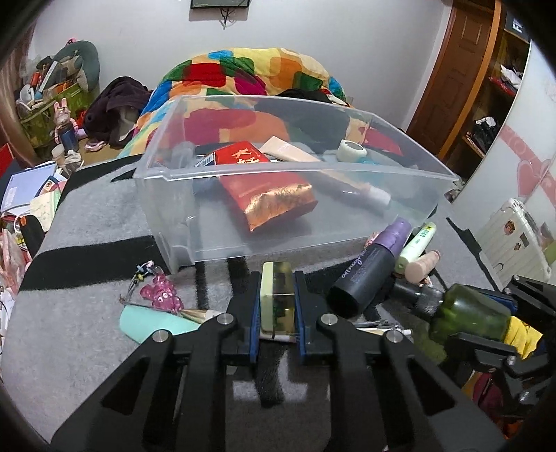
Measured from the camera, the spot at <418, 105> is 1705 mm away.
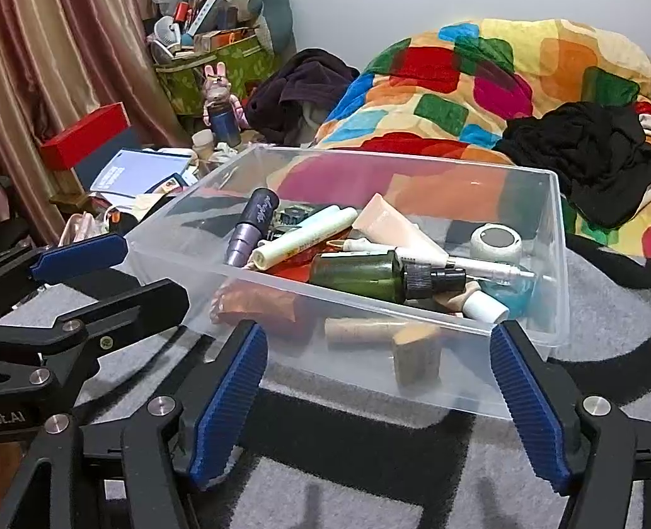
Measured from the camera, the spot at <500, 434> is 174 mm away.
